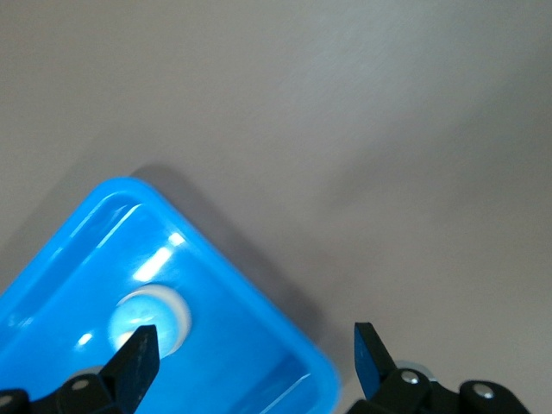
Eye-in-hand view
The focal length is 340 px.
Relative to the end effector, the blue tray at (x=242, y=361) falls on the left.
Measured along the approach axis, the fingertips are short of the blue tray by 13 centimeters.
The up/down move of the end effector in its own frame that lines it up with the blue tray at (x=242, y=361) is 10 centimeters down.
